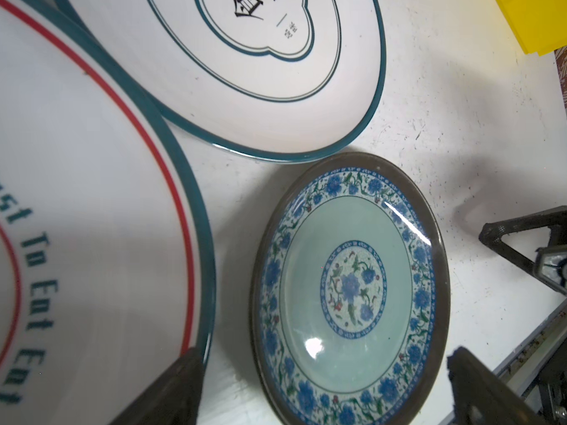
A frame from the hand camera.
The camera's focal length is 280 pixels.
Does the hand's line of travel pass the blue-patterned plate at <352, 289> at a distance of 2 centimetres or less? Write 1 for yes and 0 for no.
0
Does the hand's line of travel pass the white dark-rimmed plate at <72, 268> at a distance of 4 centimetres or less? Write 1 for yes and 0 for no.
0
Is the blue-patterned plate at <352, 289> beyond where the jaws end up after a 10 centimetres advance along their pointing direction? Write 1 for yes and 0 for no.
0
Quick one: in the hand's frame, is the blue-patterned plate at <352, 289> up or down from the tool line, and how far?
down by 3.3 centimetres
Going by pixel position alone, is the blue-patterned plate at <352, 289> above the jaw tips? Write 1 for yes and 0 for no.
1
